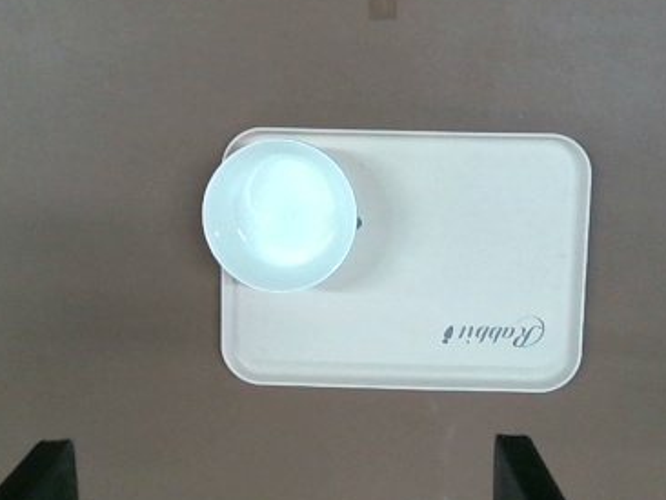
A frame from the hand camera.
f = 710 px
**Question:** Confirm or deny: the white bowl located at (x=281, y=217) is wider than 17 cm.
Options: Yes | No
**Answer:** No

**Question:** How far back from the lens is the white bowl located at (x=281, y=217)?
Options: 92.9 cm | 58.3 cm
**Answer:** 58.3 cm

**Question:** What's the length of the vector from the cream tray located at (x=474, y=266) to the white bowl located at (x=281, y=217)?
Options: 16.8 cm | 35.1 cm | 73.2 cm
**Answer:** 16.8 cm

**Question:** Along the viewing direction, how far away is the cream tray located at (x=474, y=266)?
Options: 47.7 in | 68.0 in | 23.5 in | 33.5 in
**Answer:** 23.5 in

